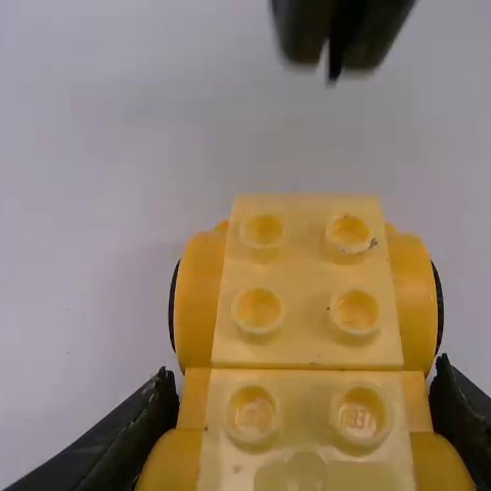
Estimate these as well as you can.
If the wrist camera rolled 180 degrees about its lens axis, on which side of the pale-yellow studded plastic block @ 306,297 would the curved orange-yellow plastic block @ 412,276 appear, right or left?
Left

If the aim is to nudge the curved orange-yellow plastic block @ 412,276 so it ends up nearer the pale-yellow studded plastic block @ 306,297, should the gripper contact the curved orange-yellow plastic block @ 412,276 on its right or left side from the camera's perspective?
Right

